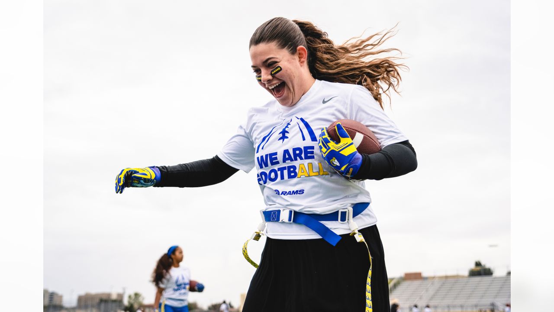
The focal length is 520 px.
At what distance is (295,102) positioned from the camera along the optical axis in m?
3.26

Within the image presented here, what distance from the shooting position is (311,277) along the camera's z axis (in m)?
2.86

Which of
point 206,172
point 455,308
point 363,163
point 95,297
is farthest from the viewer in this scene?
point 455,308

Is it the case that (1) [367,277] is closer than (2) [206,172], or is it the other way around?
(1) [367,277]

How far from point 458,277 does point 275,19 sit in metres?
51.8

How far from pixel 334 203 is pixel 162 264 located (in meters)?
7.59

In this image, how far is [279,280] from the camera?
3.04m

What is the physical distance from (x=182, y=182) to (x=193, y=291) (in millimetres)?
7071

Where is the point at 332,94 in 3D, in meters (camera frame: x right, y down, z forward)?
(0.34, -0.38, 3.19)

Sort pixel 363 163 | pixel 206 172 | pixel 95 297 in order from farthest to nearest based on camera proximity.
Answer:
pixel 95 297 → pixel 206 172 → pixel 363 163

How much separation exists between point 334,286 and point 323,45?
1.68 meters

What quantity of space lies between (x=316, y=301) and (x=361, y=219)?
1.78ft

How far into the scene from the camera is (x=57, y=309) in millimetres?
23016

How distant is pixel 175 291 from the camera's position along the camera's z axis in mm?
9773

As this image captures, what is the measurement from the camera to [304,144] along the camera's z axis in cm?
297

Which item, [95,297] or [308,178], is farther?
[95,297]

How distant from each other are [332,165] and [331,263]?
1.80 ft

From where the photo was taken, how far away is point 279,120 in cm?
327

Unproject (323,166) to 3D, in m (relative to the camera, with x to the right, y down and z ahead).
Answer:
(0.26, 0.06, 2.94)

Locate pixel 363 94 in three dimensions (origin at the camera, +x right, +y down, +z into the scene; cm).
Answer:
(54, -38, 319)

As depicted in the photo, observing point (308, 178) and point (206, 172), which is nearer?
point (308, 178)

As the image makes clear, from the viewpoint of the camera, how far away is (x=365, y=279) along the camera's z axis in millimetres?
2887

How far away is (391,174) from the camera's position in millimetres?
2820
